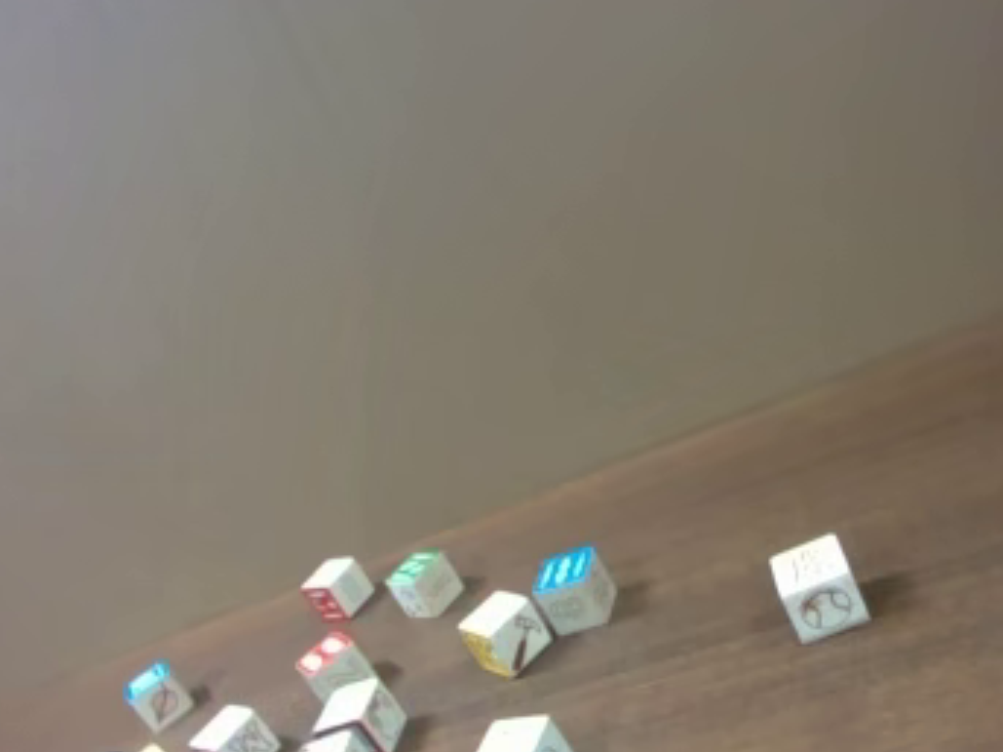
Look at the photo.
Question: Does the width of the shell-and-W cube @ (507, 636) exceed 3 inches?
a: No
b: Yes
Answer: a

Question: Is the blue-faced cube @ (574, 589) more than 0.6 inches wide?
a: Yes
b: No
Answer: a

Question: For the shell-and-W cube @ (507, 636) to reach the location of the blue-faced cube @ (574, 589), what distances along the camera's left/right, up/down and forward/back are needed?
a: left by 1.3 inches / up by 0.9 inches / back by 0.0 inches
b: right by 1.3 inches / up by 0.9 inches / back by 0.0 inches
c: left by 1.3 inches / down by 0.9 inches / back by 0.0 inches
d: right by 1.3 inches / down by 0.9 inches / back by 0.0 inches
Answer: b

